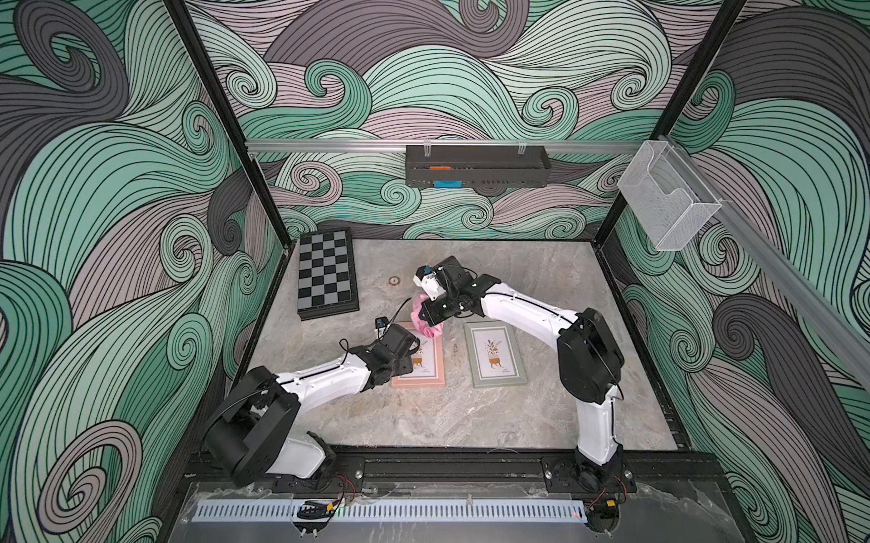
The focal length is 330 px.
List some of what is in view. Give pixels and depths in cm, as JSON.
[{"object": "white slotted cable duct", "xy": [277, 510], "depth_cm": 71.1}, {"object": "black white chessboard", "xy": [327, 281], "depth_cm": 106.7}]
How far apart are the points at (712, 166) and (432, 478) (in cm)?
99.3
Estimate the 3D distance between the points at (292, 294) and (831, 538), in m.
1.297
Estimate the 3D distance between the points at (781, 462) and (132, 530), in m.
1.249
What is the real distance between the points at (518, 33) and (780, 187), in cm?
62.9
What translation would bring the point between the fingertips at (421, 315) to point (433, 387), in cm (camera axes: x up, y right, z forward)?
-19.0, 3.2, -2.0
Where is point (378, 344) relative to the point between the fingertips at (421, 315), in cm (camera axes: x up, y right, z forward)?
-3.3, -8.9, -19.8
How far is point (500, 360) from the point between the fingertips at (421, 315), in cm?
25.7
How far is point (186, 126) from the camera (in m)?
0.769
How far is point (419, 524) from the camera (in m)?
0.692
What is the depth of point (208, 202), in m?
0.840
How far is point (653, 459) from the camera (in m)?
0.778
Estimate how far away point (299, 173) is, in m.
1.066
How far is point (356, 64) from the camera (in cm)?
82.3
